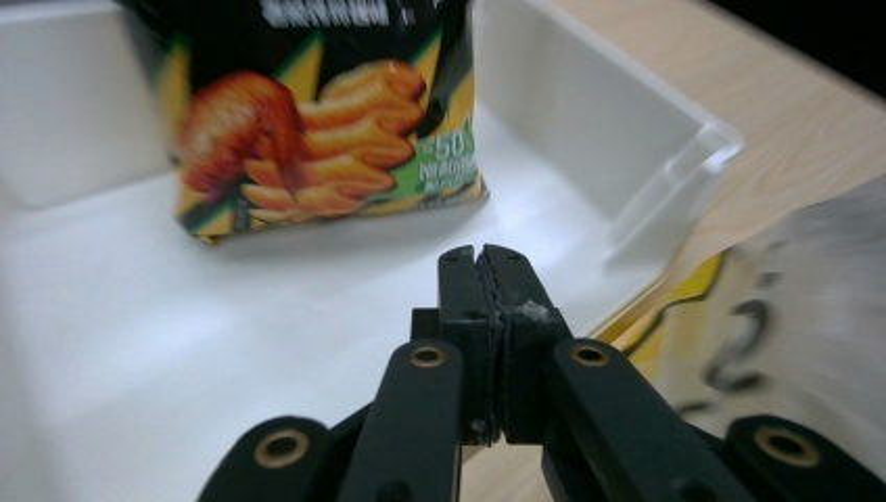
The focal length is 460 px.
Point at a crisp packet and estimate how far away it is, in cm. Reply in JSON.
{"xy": [314, 88], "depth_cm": 16.3}
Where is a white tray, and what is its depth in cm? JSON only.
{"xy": [176, 339], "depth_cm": 18.1}
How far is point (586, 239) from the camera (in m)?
0.258
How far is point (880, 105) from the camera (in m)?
0.447
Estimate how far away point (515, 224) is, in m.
0.256
